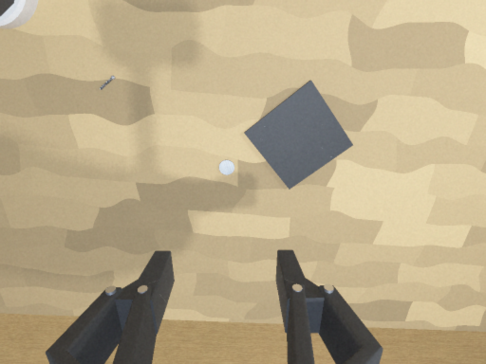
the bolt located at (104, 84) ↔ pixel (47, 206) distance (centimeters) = 19
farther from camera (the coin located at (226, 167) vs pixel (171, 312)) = pixel (171, 312)
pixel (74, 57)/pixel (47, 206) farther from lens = pixel (47, 206)
